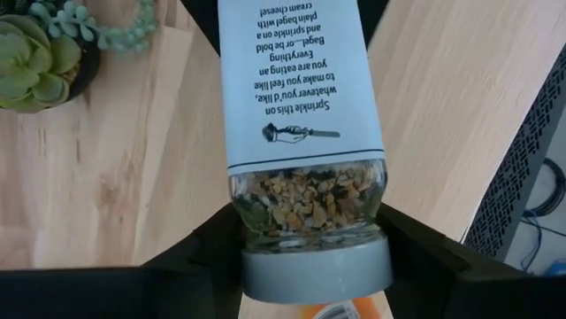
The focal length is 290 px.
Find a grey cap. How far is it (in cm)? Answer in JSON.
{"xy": [317, 274], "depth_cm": 6.9}
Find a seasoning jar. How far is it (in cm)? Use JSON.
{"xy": [305, 143], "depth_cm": 7.5}
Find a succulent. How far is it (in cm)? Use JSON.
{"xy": [38, 55], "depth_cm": 19.3}
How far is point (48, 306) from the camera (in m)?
0.036
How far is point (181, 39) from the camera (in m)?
0.274
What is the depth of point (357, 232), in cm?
7.6
